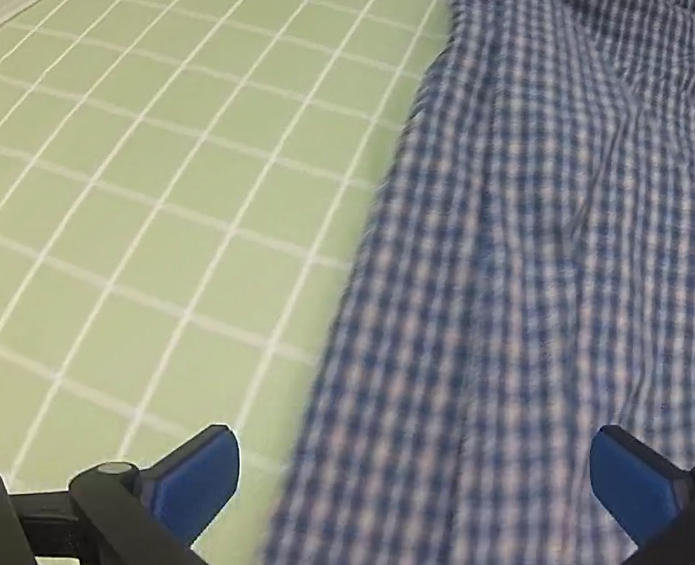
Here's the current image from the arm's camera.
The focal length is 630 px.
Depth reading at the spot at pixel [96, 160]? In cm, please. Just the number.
29.1
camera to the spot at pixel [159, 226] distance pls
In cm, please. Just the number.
27.6
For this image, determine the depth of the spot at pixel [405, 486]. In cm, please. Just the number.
21.6
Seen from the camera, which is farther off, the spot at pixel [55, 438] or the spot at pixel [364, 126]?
spot at pixel [364, 126]
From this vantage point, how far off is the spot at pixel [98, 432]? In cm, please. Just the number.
22.5
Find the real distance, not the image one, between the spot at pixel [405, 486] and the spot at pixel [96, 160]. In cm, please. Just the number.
21.1
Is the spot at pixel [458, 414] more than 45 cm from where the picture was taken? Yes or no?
no
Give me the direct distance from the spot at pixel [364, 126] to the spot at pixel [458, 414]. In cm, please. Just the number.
16.4
